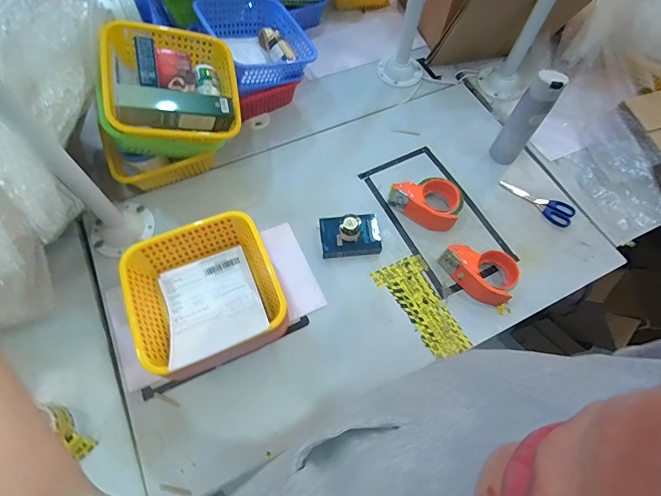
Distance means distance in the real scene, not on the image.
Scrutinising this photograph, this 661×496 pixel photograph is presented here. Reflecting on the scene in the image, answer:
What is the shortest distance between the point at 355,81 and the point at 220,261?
0.652 metres

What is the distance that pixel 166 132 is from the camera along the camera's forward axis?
66.6 centimetres

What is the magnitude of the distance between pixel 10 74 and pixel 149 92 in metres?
0.185

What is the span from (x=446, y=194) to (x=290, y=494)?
68.5 cm

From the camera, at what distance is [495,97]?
101.0 cm

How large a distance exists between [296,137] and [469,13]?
0.615 meters

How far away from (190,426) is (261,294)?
24.8cm

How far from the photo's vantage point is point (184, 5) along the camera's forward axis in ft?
2.561

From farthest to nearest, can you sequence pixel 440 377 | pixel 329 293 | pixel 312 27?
pixel 312 27 → pixel 329 293 → pixel 440 377

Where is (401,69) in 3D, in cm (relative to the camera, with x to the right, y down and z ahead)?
(19.9, -49.7, 101.6)

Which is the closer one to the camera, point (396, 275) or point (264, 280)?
point (264, 280)

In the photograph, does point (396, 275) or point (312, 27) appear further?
point (312, 27)

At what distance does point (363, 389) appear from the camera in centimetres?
65.0

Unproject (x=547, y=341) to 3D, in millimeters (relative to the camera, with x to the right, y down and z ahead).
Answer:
(747, 320, 1257)

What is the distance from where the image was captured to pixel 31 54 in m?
0.570

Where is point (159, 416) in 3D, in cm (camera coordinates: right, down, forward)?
(-29.1, 28.5, 62.1)

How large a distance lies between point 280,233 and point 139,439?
0.442 meters

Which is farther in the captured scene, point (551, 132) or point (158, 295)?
point (551, 132)

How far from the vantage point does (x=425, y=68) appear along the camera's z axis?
1.032 metres

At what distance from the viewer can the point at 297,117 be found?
94.5 cm

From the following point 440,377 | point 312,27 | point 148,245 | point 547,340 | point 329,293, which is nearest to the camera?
point 440,377

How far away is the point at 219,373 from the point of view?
0.646m

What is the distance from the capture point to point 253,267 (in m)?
0.665
